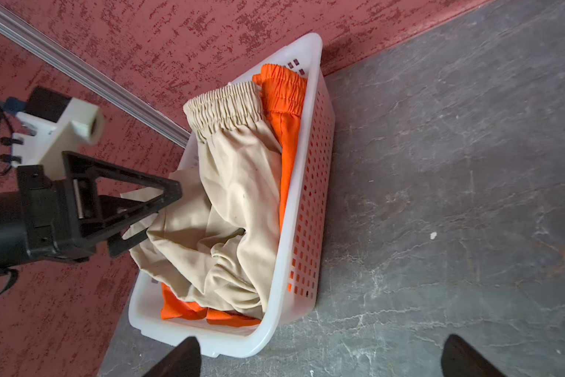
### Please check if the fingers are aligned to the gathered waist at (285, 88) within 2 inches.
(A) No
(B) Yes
A

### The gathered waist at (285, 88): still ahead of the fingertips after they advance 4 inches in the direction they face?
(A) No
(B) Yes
B

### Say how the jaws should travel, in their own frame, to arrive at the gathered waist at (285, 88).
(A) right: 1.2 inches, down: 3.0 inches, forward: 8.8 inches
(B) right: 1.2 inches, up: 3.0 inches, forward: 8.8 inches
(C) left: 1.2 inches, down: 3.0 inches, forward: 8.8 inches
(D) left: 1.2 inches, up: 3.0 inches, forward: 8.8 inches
D

